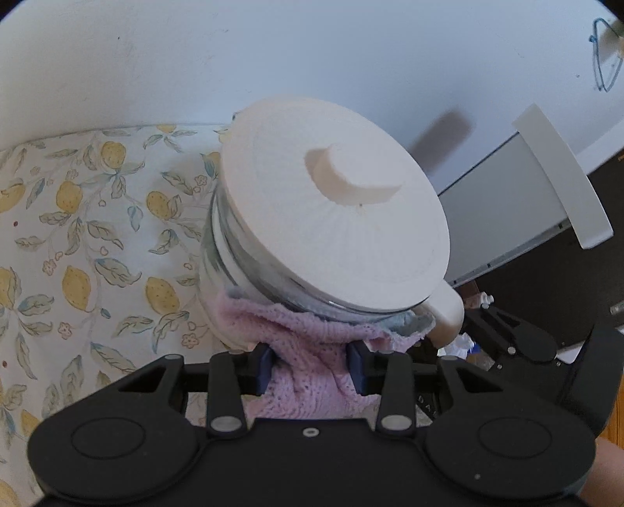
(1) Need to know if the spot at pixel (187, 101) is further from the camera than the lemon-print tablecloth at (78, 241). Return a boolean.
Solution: true
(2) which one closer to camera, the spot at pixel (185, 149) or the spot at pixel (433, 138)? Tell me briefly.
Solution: The spot at pixel (185, 149), it seems.
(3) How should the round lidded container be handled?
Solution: Keep it upright and move it gently so the lid doesn't slide off.
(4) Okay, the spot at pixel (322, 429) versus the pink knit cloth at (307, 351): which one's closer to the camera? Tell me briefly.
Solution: The spot at pixel (322, 429) is nearer the lens.
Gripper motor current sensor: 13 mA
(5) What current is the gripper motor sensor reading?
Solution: 13 mA
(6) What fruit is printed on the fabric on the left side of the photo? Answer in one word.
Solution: Lemons
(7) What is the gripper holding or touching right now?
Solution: A pink knitted cloth
